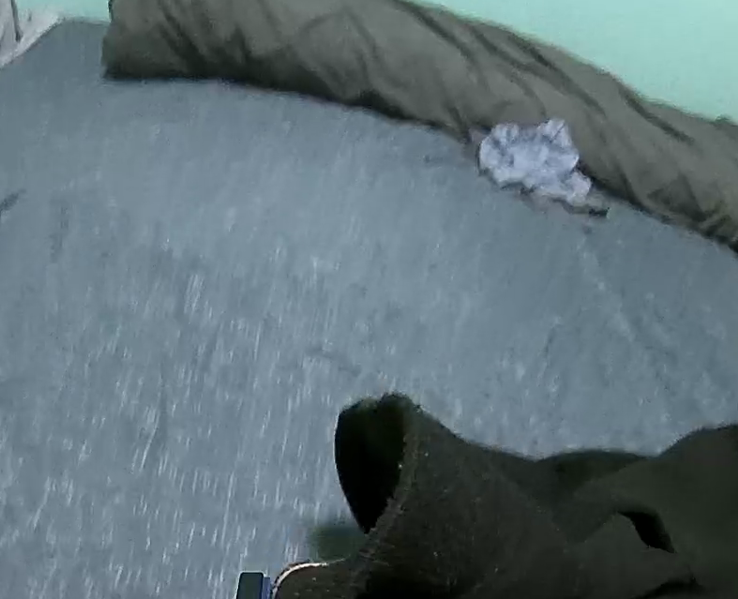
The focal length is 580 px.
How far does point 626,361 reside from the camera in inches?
21.61

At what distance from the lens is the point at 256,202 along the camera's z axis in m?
0.592

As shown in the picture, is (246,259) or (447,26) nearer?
(246,259)

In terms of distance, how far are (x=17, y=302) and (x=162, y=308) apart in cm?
11.4

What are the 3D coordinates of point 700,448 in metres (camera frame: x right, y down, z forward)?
(0.290, 0.107, 0.427)

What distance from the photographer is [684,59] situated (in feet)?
3.580

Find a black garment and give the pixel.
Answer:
[556, 548]

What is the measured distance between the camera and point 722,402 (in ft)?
1.832

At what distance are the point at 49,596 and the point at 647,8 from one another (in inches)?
54.50

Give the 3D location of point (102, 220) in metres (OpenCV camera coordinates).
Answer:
(-0.242, -0.083, 0.499)

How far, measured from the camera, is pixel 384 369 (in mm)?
425

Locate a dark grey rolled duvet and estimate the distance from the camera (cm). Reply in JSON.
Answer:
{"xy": [462, 80], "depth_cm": 89.7}

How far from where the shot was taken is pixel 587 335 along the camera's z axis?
0.562m

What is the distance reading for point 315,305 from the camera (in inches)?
18.46

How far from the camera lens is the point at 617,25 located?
1.072 metres

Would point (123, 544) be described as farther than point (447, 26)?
No

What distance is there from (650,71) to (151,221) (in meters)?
1.124

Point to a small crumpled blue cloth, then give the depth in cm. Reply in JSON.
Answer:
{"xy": [537, 169], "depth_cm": 85.5}

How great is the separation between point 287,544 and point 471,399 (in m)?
0.192

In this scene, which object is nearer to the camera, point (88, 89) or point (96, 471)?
point (96, 471)
